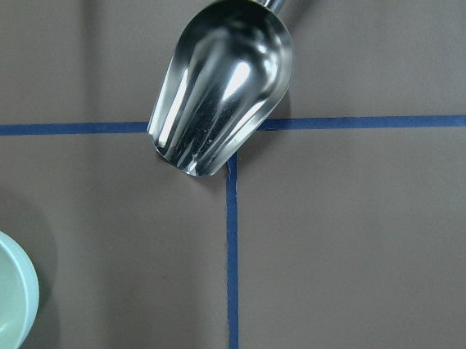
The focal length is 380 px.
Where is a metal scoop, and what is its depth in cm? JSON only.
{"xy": [229, 71], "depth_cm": 31.8}
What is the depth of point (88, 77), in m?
0.35
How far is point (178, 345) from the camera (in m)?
0.35
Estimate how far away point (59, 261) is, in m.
0.36
